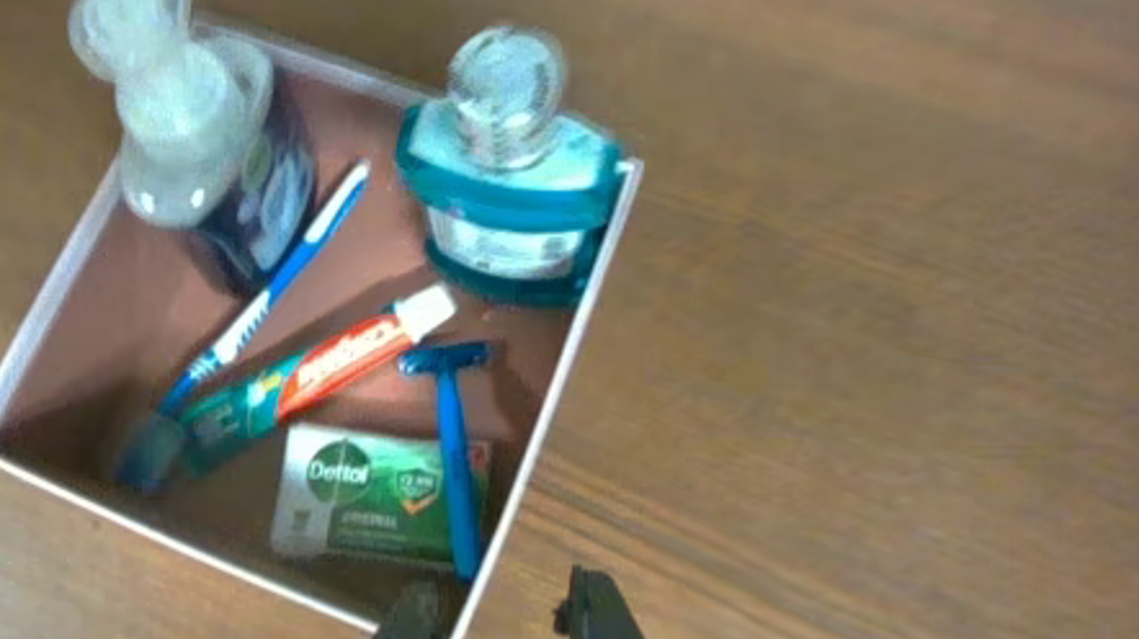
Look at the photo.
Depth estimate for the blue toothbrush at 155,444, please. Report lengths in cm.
Around 39.2 cm.
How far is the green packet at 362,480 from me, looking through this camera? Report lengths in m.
Around 0.358 m.
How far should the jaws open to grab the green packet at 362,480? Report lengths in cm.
Around 6.9 cm.
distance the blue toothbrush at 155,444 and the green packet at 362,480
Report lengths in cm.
Around 10.8 cm.
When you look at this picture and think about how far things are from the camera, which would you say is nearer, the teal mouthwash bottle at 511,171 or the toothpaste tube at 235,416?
The teal mouthwash bottle.
